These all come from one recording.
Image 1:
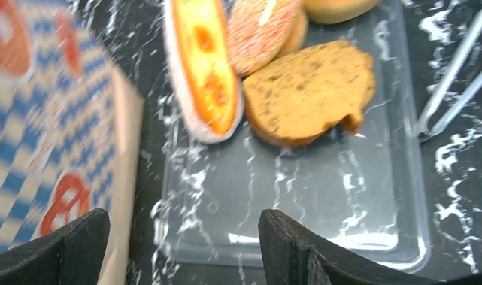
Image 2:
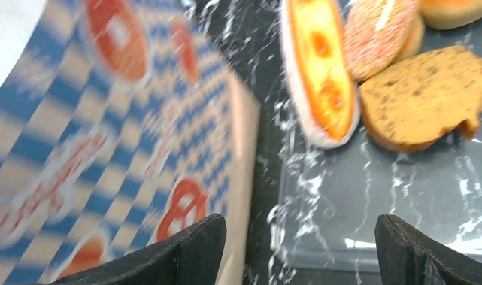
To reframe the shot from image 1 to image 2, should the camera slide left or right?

Left

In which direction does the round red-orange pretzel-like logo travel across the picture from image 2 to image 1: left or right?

Left

